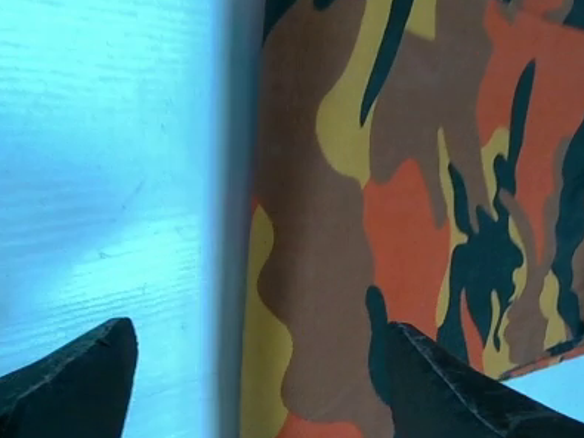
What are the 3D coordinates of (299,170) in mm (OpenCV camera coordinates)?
(2, -15, 193)

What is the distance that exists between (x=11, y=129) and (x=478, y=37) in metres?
0.193

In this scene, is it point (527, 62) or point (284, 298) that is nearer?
point (284, 298)

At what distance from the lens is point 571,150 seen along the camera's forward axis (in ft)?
1.140

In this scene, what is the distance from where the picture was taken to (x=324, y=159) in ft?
0.644

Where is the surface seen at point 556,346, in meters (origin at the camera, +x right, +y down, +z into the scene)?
(0.170, 0.082, 0.369)

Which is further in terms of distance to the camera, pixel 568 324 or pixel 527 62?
pixel 568 324

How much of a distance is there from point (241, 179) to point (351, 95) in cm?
4.7

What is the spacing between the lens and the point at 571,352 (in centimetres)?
38.7

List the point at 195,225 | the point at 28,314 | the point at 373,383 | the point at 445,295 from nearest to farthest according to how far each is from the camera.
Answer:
1. the point at 28,314
2. the point at 195,225
3. the point at 373,383
4. the point at 445,295

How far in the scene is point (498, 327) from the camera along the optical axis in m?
0.316

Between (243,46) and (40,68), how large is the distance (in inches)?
2.64

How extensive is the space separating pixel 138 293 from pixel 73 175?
1.71 inches

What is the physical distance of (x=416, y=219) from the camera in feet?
0.822

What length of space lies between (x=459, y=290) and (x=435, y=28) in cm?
12.7

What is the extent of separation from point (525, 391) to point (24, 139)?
0.366 m

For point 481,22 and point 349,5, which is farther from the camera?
point 481,22

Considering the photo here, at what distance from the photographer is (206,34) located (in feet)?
0.611

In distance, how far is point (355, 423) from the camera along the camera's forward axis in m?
0.232

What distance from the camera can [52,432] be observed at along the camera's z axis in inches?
3.68

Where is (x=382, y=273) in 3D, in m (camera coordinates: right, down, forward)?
(0.037, 0.022, 0.238)

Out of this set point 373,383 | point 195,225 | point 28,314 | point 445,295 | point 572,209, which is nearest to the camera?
point 28,314

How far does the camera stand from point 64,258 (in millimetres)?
167
